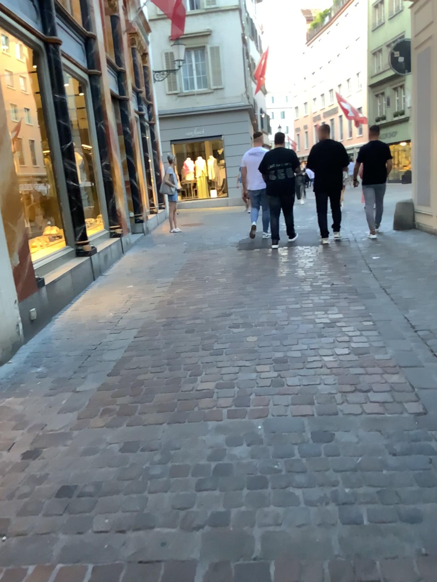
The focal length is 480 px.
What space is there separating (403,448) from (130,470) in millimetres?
1208

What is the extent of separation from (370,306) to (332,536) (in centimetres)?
270

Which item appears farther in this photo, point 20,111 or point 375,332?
point 20,111

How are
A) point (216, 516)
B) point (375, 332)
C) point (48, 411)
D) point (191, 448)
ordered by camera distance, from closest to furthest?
point (216, 516), point (191, 448), point (48, 411), point (375, 332)

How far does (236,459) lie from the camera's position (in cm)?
214

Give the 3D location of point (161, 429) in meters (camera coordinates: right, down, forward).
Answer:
(-0.29, 0.74, 2.46)

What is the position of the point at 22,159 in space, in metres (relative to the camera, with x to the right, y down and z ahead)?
(-1.80, -1.16, 4.45)

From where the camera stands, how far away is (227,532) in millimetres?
1720

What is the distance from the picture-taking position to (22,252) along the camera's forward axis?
4129mm

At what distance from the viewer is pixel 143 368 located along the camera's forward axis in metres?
3.31

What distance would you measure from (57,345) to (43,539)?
91.7 inches

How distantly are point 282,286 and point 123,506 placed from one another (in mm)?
3359

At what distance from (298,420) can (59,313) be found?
3268 mm

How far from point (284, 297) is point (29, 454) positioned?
2.81 meters

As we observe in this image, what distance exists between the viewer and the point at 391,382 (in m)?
2.73

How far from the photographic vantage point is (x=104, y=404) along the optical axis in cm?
282

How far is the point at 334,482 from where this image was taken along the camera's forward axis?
193 centimetres

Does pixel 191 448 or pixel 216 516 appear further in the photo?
pixel 191 448

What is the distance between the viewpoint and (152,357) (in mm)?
3500

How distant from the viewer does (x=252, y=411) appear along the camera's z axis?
255 cm

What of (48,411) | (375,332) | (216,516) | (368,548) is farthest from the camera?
(375,332)

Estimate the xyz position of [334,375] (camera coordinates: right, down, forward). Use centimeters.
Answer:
(70, 54, 288)

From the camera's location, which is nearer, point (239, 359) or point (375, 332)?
point (239, 359)
